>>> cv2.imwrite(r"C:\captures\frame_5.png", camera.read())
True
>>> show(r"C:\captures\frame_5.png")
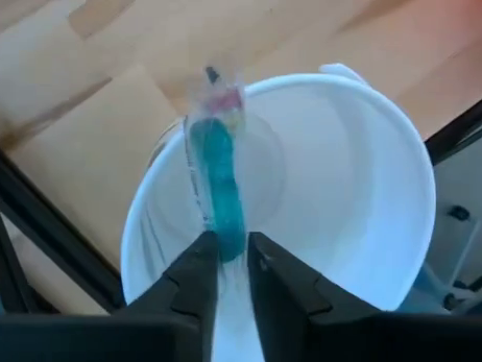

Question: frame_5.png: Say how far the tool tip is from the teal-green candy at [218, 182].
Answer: 0.023 metres.

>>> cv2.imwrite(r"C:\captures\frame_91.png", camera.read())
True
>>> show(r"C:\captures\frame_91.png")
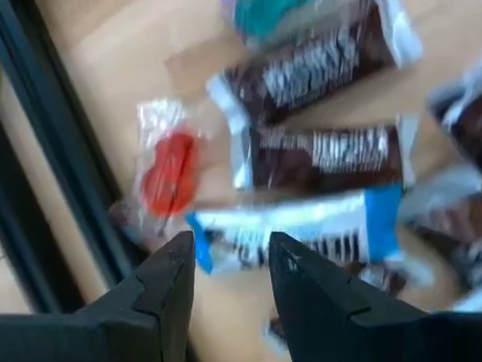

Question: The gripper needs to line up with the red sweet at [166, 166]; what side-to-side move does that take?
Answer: Left 0.029 metres.

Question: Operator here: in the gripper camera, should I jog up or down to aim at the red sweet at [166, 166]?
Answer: Up.

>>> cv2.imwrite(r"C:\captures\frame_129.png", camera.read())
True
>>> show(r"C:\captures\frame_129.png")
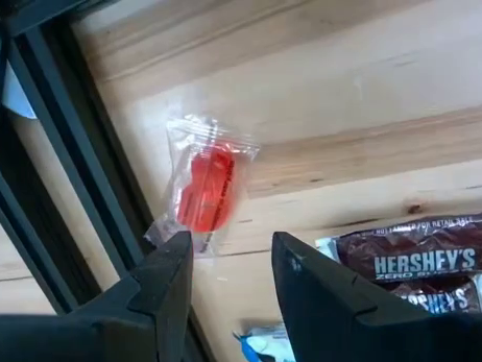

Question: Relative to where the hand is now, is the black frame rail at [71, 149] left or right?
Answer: Left.

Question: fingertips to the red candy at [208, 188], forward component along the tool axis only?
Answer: 0.043 metres.

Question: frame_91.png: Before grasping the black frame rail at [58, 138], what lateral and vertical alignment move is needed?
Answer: Left 0.084 metres, up 0.022 metres.

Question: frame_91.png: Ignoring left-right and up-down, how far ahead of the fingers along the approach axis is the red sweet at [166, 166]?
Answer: 0.062 metres.

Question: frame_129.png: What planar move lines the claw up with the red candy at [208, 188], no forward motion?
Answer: Left 0.009 metres, up 0.006 metres.

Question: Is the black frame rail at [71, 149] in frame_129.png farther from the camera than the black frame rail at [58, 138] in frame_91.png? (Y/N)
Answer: N.

